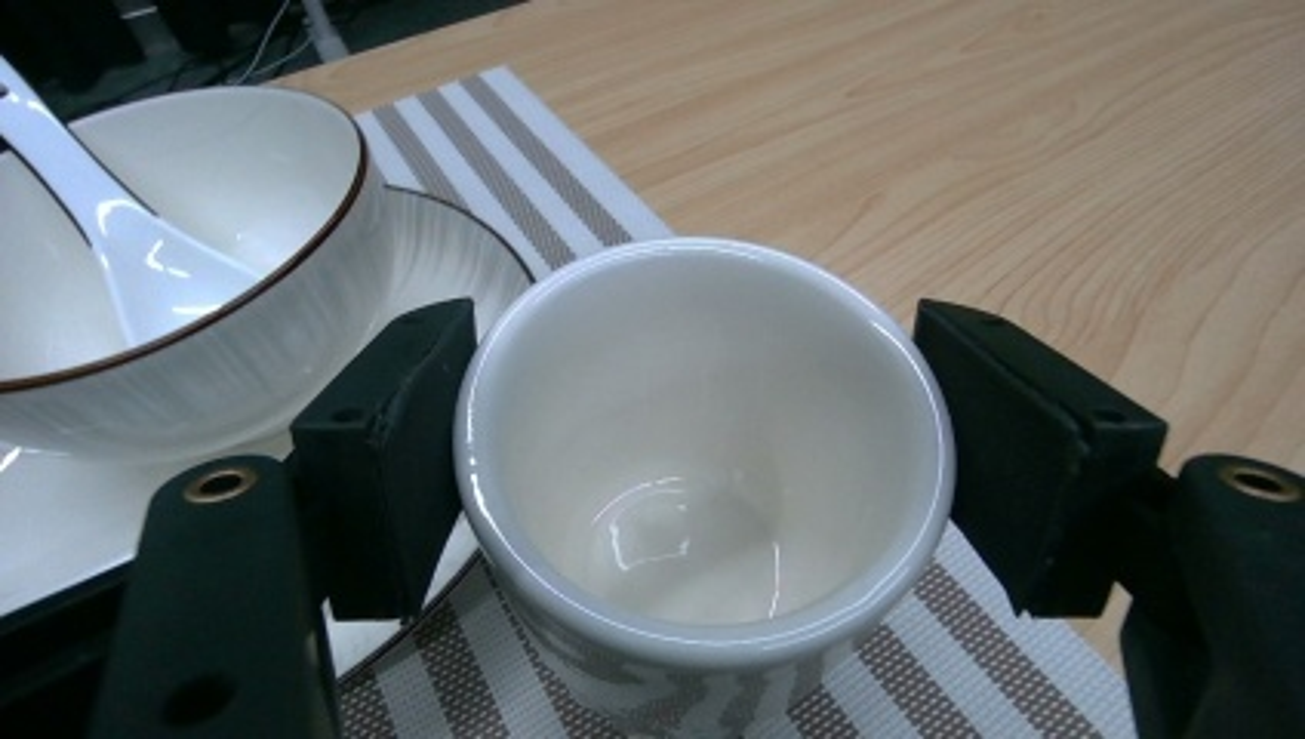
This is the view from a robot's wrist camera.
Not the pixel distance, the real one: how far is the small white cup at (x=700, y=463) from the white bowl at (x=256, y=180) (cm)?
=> 16.7 centimetres
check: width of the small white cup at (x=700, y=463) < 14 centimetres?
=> yep
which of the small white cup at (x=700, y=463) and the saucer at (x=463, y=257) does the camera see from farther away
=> the saucer
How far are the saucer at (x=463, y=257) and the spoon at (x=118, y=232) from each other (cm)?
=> 9.4 centimetres
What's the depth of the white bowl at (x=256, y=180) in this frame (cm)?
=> 20.4 centimetres
